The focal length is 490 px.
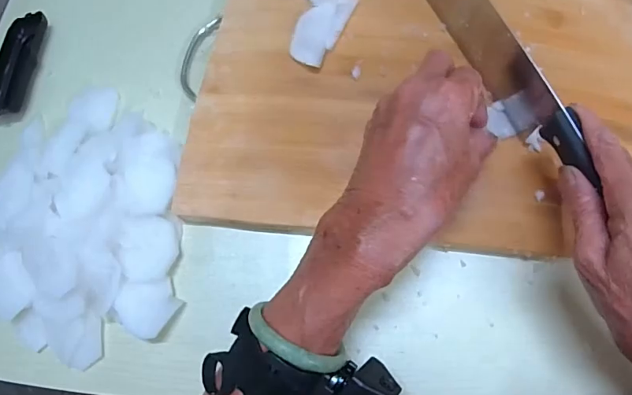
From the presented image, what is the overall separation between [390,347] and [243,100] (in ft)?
0.69

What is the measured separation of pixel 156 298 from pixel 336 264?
158 mm

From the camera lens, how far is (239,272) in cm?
34.9

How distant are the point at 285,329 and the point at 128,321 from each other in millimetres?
141

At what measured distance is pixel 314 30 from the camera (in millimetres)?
372

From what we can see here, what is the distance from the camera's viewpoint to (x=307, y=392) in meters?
0.28

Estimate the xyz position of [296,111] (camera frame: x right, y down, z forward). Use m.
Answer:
(-0.016, -0.063, 0.356)

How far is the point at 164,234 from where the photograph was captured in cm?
34.9

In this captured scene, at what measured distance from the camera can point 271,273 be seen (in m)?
0.34

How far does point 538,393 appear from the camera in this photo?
30.4 centimetres

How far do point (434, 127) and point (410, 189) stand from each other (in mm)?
38

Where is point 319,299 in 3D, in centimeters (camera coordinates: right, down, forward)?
(0.1, 5.4, 25.5)

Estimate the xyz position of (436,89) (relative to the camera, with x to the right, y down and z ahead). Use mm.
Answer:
(65, -62, 262)

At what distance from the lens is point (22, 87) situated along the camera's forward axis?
0.40 meters

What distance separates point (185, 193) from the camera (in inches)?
13.94

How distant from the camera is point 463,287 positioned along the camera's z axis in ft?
1.09
